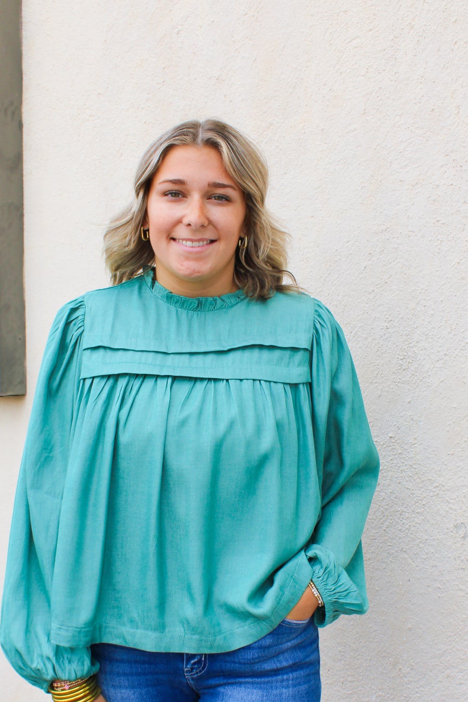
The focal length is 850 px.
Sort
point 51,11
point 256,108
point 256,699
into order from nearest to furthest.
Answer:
point 256,699, point 256,108, point 51,11

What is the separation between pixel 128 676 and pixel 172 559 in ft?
0.82

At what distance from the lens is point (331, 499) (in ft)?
5.62

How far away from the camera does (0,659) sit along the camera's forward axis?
3.36 metres

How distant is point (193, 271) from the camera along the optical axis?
1.67m

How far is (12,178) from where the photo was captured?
3.25m

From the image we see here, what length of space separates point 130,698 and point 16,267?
2001 millimetres

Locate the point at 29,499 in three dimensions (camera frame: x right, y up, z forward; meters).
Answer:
(-0.41, -0.30, 1.70)

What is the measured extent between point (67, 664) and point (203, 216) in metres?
0.90

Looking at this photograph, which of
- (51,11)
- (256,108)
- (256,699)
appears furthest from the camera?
(51,11)

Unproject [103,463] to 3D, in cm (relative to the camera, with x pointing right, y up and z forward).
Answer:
(-25, -22, 161)

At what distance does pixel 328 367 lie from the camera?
5.49 ft

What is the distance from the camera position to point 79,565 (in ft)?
5.27

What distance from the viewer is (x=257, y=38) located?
237 cm

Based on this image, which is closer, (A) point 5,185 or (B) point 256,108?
(B) point 256,108

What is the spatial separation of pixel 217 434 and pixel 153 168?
560mm

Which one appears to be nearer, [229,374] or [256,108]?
[229,374]

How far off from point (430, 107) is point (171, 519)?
1.08 m

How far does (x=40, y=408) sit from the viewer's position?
5.65ft

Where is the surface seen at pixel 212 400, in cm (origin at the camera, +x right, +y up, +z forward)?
(-4, -9, 161)

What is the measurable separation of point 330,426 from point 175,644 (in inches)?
20.8

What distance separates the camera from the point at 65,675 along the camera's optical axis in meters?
1.57

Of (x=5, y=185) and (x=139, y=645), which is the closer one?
(x=139, y=645)
